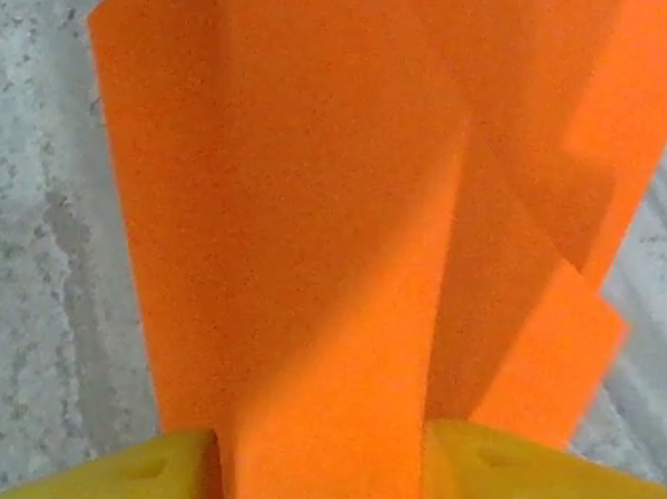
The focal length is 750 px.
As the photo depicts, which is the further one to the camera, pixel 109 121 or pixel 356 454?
pixel 109 121

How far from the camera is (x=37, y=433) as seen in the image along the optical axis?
10.9 centimetres

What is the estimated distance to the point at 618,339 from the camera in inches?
4.89

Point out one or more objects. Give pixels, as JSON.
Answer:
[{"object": "paper", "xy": [369, 100]}]

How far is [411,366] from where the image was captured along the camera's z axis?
3.98 inches

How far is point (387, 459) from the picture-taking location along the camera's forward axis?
0.10 meters

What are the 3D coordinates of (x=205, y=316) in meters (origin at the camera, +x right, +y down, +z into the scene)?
(-0.019, 0.010, 0.112)

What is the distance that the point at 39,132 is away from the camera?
0.395 ft

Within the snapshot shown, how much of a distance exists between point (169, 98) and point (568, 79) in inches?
2.66

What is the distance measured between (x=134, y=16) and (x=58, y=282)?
47mm

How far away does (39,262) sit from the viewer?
0.378ft

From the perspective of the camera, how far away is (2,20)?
0.12 m

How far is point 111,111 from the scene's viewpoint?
121mm

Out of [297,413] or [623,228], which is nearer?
[297,413]

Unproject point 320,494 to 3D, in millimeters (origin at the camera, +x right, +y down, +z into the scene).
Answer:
(-2, 30, 95)

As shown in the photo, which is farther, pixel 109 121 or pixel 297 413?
pixel 109 121
